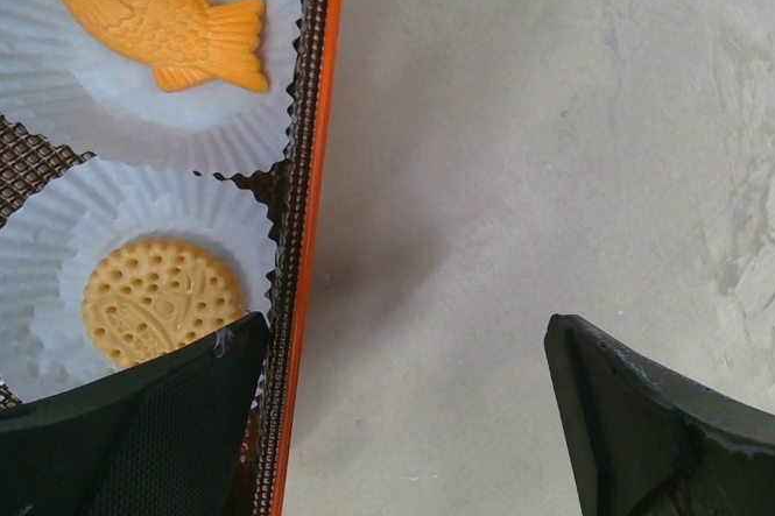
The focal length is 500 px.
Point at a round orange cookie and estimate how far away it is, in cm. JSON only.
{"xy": [160, 291], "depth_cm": 16.1}
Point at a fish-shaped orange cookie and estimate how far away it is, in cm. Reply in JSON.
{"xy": [136, 2], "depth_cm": 14.2}
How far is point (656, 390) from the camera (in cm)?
9.2
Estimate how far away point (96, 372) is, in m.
0.164
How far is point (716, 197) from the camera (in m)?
0.234
